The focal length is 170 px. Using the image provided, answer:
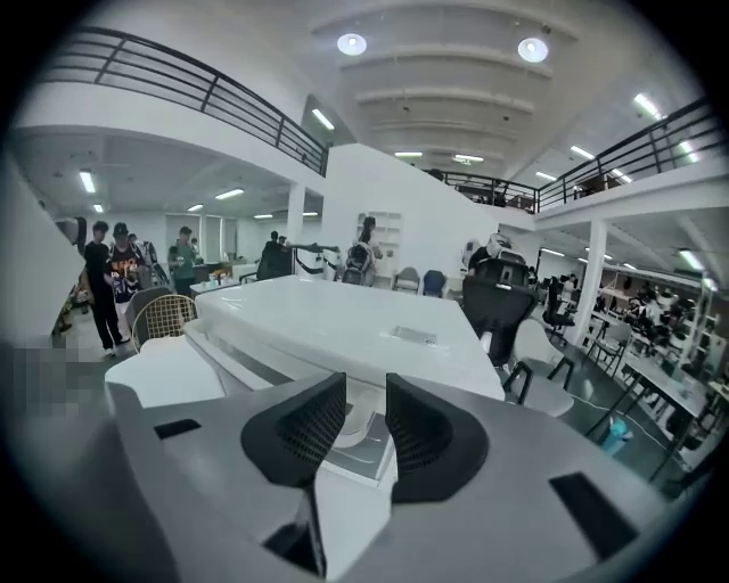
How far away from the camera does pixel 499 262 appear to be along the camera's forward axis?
93.5cm

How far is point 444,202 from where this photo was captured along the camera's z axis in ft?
10.345

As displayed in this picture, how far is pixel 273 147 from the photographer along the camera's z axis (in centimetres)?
221.7

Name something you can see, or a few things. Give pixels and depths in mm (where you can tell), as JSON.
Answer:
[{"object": "black office chair", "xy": [496, 302], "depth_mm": 1012}, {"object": "oven", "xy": [343, 325]}]

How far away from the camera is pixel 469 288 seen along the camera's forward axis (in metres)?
1.095

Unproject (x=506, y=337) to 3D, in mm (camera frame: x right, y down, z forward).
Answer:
(1051, 346, 1049)

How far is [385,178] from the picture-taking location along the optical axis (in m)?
3.285

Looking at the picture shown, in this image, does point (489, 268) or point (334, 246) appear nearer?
point (489, 268)

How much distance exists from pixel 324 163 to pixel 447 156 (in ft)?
18.446

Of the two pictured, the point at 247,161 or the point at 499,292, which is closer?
the point at 499,292

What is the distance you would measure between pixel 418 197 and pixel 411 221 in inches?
21.10

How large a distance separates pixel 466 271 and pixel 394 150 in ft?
20.989

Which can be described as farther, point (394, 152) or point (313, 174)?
point (394, 152)

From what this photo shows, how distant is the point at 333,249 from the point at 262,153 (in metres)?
2.181

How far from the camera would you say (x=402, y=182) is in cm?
323.8

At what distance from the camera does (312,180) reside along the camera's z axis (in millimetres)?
3282

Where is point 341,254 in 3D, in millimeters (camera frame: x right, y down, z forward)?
(-530, -814, 3740)

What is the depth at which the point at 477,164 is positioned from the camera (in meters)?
5.678
